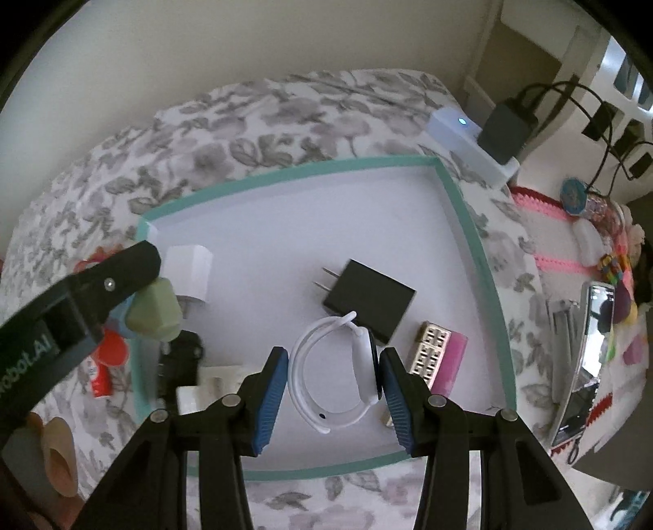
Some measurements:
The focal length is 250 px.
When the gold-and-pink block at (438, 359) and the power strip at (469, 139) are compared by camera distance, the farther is the power strip.
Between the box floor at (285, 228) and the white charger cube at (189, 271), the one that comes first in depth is the white charger cube.
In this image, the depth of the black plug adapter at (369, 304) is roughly 0.160 m.
